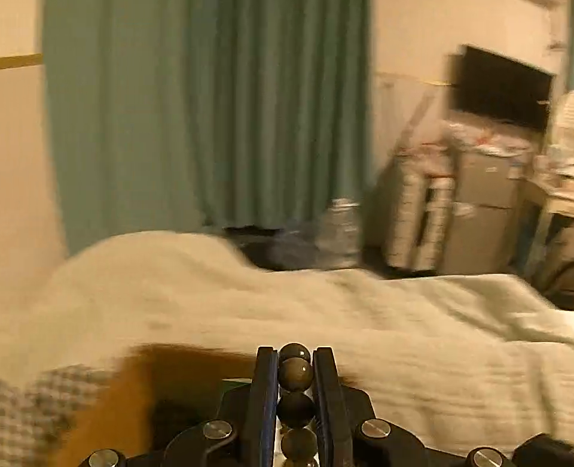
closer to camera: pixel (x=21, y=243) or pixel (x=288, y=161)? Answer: Pixel (x=21, y=243).
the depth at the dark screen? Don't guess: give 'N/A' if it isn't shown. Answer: About 1.87 meters.
